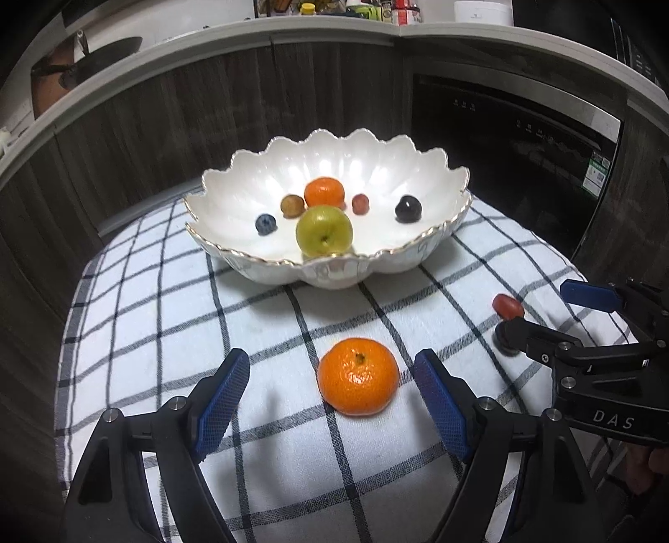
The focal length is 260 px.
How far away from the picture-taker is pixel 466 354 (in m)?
0.16

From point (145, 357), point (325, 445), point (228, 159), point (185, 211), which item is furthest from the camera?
point (228, 159)

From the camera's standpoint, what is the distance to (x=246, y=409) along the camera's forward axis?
0.478 ft

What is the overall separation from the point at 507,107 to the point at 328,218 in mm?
536

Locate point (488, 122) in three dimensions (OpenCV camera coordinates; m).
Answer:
(0.372, -0.381, 0.431)

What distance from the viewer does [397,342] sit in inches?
6.86

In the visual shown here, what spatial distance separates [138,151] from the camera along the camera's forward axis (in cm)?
43.3

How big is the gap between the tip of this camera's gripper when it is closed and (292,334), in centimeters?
6.2

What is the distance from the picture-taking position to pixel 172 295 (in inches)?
8.52

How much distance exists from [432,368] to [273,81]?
67.8 cm

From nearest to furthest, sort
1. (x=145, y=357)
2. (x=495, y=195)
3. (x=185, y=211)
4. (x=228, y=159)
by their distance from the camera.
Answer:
(x=145, y=357) → (x=185, y=211) → (x=495, y=195) → (x=228, y=159)

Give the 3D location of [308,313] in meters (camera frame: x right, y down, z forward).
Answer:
(-0.017, 0.022, 0.198)

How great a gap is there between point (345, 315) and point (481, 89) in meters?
0.62

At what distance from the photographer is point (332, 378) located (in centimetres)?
12.9

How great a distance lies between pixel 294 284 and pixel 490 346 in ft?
0.55

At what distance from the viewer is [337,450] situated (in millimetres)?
125

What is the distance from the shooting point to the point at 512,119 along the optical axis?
366mm

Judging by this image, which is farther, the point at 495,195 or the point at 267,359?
the point at 495,195

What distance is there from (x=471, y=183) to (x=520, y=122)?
243 millimetres

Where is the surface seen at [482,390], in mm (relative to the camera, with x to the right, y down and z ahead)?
(100, 71, 138)

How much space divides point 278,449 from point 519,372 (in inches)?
6.71

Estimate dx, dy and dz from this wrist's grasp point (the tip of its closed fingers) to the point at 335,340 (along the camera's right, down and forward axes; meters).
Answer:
(0.004, 0.005, 0.049)

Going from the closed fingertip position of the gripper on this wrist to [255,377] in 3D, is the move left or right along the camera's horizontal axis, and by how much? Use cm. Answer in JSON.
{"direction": "left", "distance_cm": 5.1}

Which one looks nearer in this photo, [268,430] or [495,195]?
[268,430]

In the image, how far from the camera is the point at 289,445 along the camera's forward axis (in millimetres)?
129

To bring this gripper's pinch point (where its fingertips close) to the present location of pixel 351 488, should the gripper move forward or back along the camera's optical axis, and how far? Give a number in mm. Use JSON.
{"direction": "back", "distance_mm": 23}

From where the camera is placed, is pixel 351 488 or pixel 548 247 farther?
pixel 548 247
